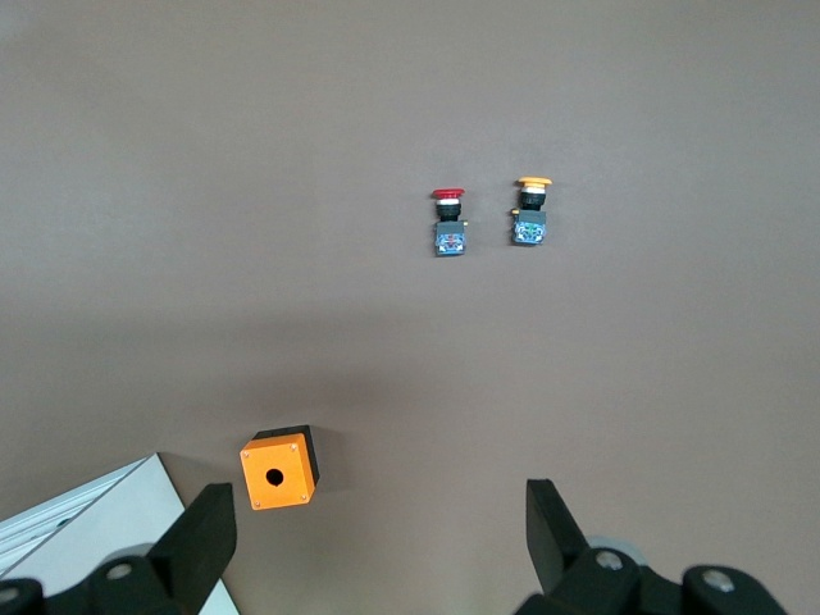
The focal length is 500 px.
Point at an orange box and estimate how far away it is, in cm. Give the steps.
Pixel: (279, 468)
Edge pixels: (272, 431), (287, 505)
Size in the image = sqrt((287 - 272)^2 + (505 - 431)^2) = 76 px
Actual size: about 9.3 cm
Depth = focal length * actual size / size in the image = 500 * 9.3 / 76 = 61.2 cm
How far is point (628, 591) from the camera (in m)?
0.096
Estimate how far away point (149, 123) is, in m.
0.601
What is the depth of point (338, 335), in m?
0.630
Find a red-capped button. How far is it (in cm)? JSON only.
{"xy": [442, 192], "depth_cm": 57.9}
